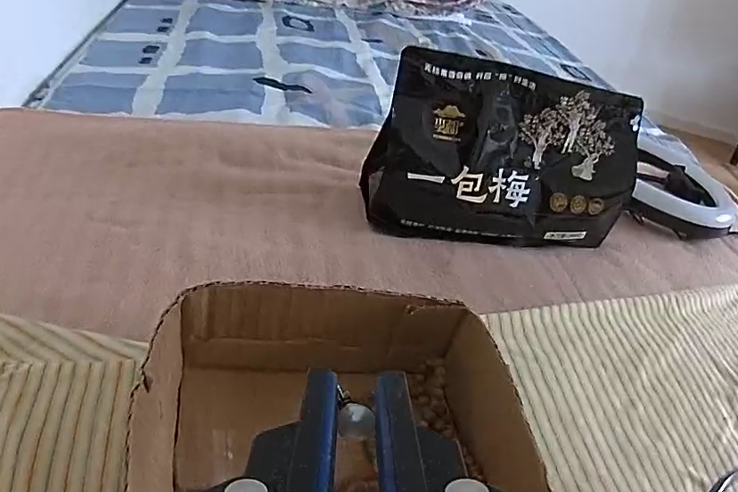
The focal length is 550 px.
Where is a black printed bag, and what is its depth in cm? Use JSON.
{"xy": [485, 149], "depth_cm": 42.4}
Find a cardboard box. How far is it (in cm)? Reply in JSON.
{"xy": [233, 354], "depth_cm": 29.9}
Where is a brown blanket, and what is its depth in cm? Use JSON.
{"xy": [79, 221], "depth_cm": 38.6}
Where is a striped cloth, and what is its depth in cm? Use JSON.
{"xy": [643, 394], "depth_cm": 34.9}
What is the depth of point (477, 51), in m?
0.993
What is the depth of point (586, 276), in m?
0.453
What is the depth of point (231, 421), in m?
0.275
